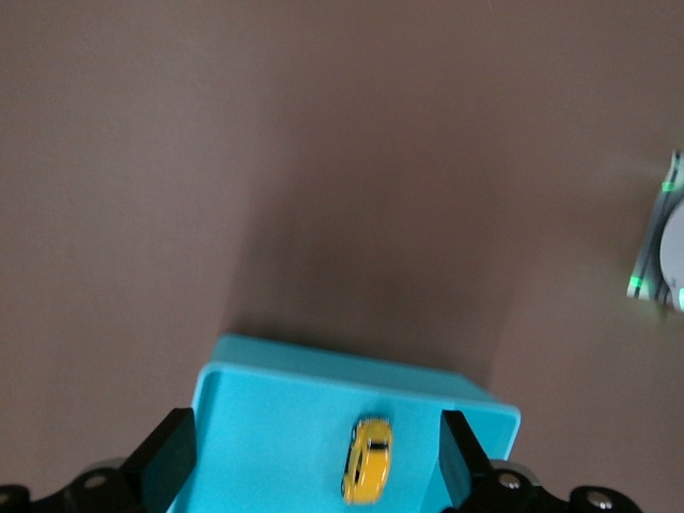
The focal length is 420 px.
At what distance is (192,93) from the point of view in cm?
38.2

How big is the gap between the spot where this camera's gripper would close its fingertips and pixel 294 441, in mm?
336

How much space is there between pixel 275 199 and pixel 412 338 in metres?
0.22

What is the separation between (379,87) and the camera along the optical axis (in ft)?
1.39

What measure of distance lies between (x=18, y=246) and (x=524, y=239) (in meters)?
0.53

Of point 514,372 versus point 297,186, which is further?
point 514,372

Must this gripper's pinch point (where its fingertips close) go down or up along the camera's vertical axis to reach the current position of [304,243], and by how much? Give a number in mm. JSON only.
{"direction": "up", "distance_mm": 81}

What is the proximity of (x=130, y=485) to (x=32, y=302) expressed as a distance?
356 mm

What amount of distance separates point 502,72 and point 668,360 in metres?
0.48

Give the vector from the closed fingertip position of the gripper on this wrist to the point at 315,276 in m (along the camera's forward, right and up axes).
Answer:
(0.277, -0.021, 0.046)

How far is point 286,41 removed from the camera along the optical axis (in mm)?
395

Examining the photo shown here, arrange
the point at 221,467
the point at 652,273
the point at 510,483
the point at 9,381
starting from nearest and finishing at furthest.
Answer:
the point at 510,483, the point at 9,381, the point at 221,467, the point at 652,273

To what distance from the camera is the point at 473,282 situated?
49.1 centimetres

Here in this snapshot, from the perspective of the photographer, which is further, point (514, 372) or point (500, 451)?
point (514, 372)

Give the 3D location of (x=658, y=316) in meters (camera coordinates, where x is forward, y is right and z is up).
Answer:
(0.577, 0.441, -0.078)

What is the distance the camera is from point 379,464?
460mm

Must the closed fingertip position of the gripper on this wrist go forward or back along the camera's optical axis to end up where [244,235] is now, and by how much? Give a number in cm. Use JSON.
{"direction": "forward", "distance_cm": 25.1}

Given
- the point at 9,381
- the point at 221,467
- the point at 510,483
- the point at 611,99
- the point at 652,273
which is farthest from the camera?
the point at 652,273

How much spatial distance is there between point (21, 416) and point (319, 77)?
0.43 m

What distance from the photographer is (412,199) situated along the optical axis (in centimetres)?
45.4

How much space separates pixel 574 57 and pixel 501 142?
5.24 inches

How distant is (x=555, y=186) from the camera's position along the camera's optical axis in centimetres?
49.7

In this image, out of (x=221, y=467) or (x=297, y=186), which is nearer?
(x=297, y=186)

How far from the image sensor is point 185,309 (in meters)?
0.41

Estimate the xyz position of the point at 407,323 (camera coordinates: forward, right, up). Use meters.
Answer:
(0.478, 0.072, -0.072)

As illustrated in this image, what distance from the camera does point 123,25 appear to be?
359 mm

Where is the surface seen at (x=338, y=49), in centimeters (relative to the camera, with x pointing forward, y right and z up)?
(40.8, -0.7, 20.9)
